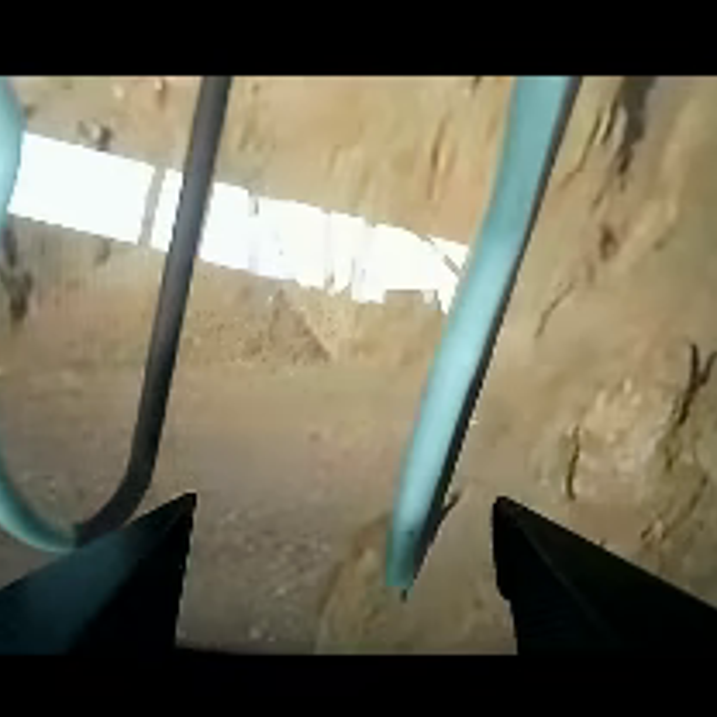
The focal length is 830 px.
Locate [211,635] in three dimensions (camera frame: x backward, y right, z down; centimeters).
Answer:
(-24.1, -4.3, 8.2)

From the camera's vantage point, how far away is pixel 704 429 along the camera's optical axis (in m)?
0.232

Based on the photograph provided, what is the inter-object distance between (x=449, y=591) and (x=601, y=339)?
0.277 feet

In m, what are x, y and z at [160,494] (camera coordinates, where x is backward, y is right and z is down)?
(-0.228, -0.055, 0.038)

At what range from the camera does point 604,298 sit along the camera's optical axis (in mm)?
220

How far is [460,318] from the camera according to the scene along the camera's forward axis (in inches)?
8.64

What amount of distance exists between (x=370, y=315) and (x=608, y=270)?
63mm

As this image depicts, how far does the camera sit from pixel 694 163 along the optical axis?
21.2 cm

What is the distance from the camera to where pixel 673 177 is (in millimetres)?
213

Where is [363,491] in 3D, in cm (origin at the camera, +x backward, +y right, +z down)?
(-23.1, 0.1, 3.7)

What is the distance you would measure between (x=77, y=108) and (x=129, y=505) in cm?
10.5

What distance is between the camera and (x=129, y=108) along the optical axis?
0.658ft

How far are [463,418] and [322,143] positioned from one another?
0.082 meters

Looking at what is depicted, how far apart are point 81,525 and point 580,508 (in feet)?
0.463

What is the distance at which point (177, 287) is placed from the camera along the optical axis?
213 millimetres

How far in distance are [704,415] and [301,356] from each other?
112 millimetres

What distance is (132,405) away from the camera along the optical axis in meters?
0.220

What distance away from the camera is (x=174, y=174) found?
8.08 inches
